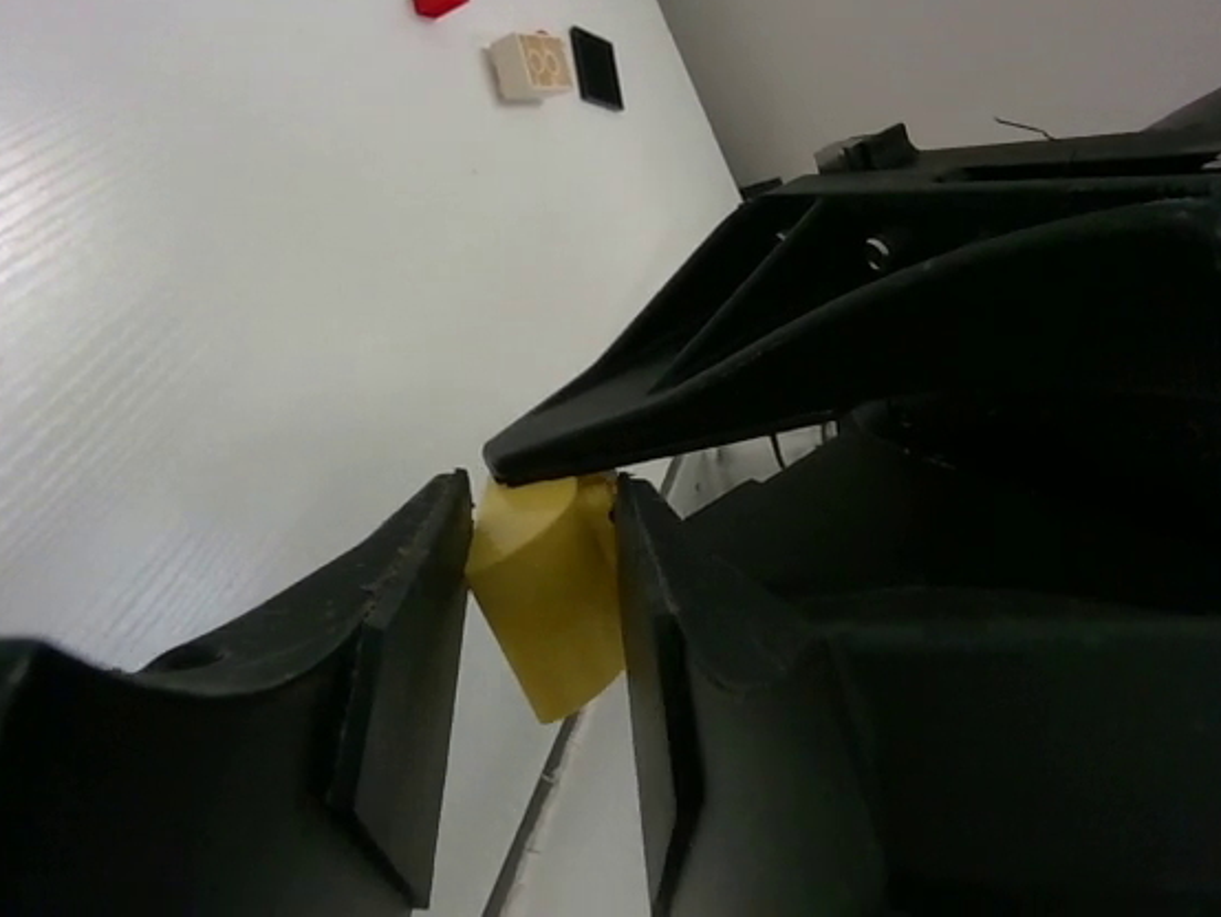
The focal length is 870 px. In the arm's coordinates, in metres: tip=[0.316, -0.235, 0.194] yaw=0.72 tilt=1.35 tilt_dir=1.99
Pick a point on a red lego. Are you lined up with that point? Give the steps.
Red lego: pixel (435, 1)
Where the gripper would land if lowered straight down: (540, 496)
Gap right in the picture ≈ 0.120 m (measured in the arm's xy plane; from this camera angle, the point appears left of the landing spot)
Gap up in the picture ≈ 0.294 m
Picture right, in the arm's axes = (cos(yaw), sin(yaw)) = (cos(0.72), sin(0.72)) = (0.752, 0.659)
Picture up, in the arm's axes = (-sin(yaw), cos(yaw)) = (-0.659, 0.752)
Move = gap right × picture right + gap up × picture up = 0.120 × (0.752, 0.659) + 0.294 × (-0.659, 0.752) = (-0.104, 0.300) m
New position = tip + move = (0.316, -0.235) + (-0.104, 0.300) = (0.212, 0.065) m
Length of the move = √((-0.104)² + 0.300²) = 0.318 m
Lined up (within 0.02 m)? 0.318 ≥ 0.02, so no
